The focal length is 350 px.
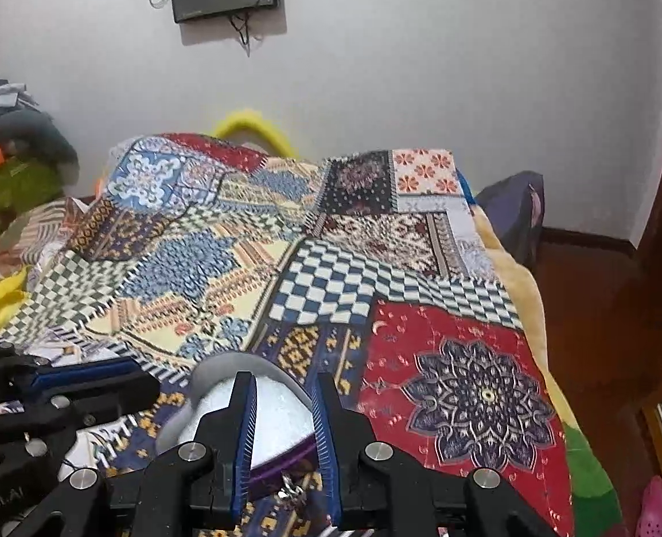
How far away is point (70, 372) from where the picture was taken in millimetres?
109

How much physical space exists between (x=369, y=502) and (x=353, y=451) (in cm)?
1.6

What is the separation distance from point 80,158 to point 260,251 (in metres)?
1.625

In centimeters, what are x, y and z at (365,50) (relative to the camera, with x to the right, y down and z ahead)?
(15.7, -81.3, 113.9)

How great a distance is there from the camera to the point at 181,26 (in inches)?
42.11

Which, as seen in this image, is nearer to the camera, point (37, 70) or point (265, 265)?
point (265, 265)

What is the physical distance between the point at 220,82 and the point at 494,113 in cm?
109.4

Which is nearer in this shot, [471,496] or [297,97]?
[471,496]

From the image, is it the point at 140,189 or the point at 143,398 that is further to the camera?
the point at 140,189

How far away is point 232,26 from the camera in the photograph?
108.4 centimetres

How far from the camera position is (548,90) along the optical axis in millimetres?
1138

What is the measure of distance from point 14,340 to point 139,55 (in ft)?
4.377

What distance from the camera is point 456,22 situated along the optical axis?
1.036m

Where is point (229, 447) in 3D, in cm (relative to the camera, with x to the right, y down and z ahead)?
(-2.4, 4.4, 7.6)

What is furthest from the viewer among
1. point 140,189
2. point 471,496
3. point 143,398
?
point 140,189

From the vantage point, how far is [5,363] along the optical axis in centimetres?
9.6

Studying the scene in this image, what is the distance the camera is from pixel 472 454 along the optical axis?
18.2 cm

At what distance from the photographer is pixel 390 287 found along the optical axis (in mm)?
347

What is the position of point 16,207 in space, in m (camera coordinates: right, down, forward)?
(-1.389, -0.318, 1.111)

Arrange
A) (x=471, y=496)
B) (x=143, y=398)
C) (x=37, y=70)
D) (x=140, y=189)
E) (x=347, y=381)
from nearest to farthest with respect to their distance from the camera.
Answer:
1. (x=471, y=496)
2. (x=143, y=398)
3. (x=347, y=381)
4. (x=140, y=189)
5. (x=37, y=70)

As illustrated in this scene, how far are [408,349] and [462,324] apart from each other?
0.069 meters

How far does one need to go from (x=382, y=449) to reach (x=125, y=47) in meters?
1.646

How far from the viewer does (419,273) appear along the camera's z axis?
42.2cm
